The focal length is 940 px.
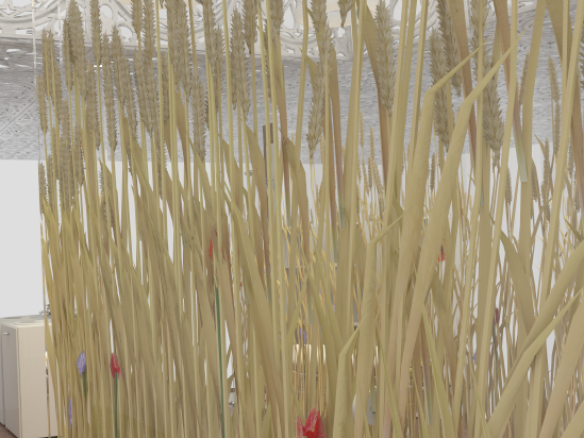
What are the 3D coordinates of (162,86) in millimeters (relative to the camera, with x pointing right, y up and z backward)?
(-184, 187, -1347)

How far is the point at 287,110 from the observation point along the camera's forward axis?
0.98 m

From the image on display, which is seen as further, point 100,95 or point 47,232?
point 47,232

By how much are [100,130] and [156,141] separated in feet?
1.04

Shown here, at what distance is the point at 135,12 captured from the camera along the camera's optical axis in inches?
57.3

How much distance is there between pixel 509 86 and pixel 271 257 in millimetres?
418

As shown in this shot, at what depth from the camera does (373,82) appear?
828 millimetres

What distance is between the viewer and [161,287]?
137cm

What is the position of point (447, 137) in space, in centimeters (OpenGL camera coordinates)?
(12, 6, -73)

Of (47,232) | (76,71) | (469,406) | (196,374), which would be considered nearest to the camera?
(469,406)

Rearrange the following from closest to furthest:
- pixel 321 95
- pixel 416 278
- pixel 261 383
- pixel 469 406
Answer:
pixel 469 406 < pixel 416 278 < pixel 321 95 < pixel 261 383

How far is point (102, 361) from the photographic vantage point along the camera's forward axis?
1.68 metres

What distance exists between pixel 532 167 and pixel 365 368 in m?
0.28

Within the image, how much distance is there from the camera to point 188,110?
125cm

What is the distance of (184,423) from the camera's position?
4.22 feet

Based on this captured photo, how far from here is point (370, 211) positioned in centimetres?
83

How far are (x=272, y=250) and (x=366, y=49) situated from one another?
0.89 feet

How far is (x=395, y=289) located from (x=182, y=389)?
575mm

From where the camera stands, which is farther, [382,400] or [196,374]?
[196,374]

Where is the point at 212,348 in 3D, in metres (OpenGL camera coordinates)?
(-0.10, -0.16, -1.19)

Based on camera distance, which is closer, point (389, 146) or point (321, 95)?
point (389, 146)

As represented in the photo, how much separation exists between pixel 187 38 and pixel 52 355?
1.05 metres

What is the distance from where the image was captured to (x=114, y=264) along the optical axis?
5.23ft
